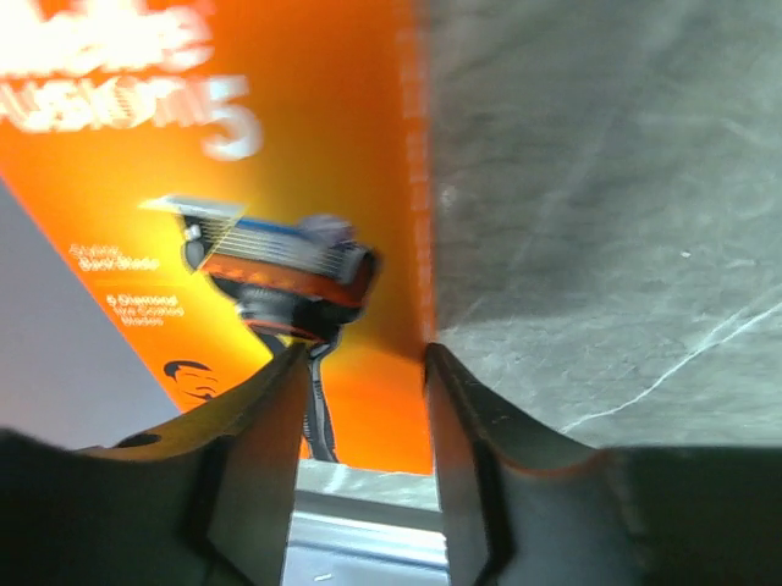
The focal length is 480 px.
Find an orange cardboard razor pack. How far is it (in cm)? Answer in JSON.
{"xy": [215, 158], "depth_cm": 10.8}
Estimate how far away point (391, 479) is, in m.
0.256
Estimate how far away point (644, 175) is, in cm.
10.8
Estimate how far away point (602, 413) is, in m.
0.178
